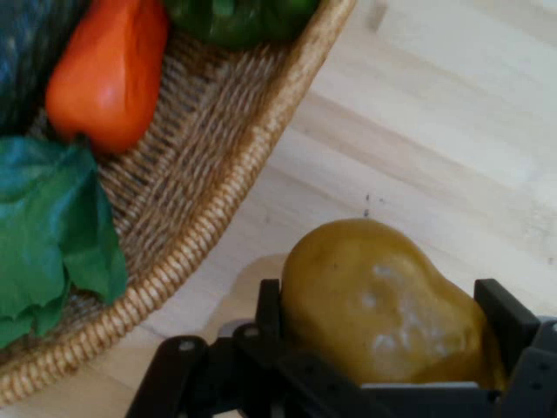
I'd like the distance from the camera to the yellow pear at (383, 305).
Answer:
Approximately 15.4 centimeters.
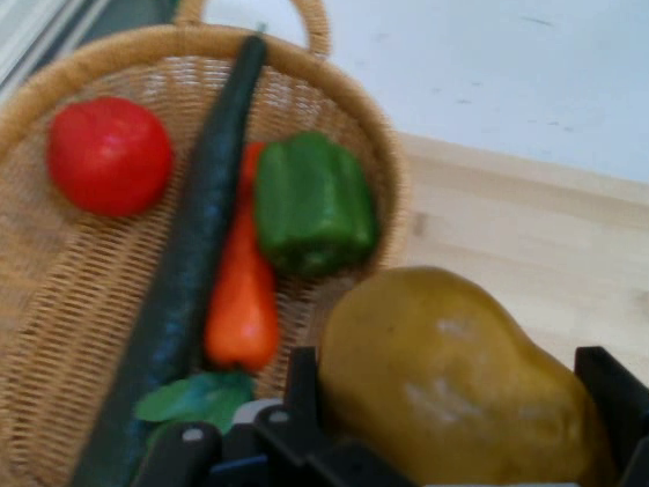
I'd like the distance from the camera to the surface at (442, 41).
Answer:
Approximately 59.1 centimeters.
